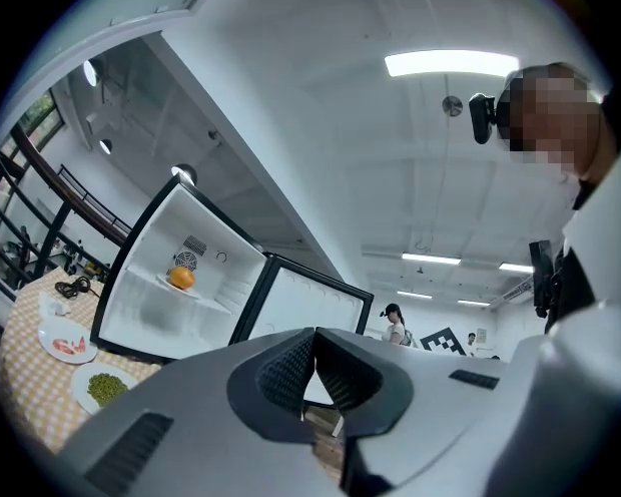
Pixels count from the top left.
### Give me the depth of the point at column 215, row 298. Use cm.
53.7 centimetres

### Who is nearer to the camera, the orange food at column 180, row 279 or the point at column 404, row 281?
the orange food at column 180, row 279

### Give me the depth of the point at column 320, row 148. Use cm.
212.0 centimetres

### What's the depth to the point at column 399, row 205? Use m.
2.663 metres

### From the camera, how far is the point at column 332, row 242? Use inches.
105.2 inches

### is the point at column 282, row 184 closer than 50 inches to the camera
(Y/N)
N

